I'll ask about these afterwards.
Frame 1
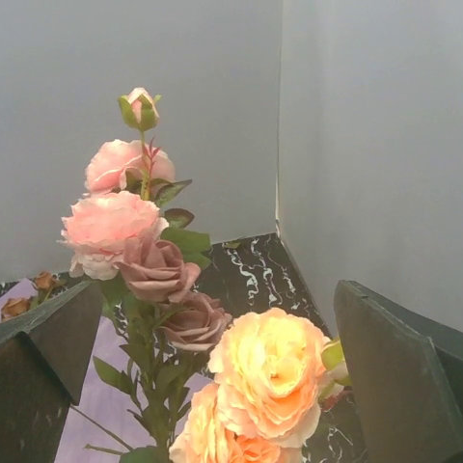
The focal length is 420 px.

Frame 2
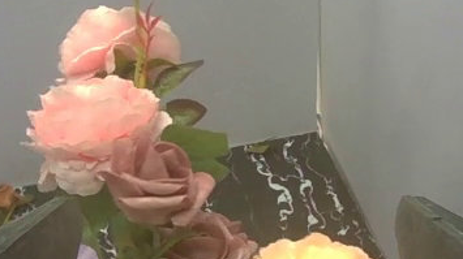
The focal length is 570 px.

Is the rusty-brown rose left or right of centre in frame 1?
left
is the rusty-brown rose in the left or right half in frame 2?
left
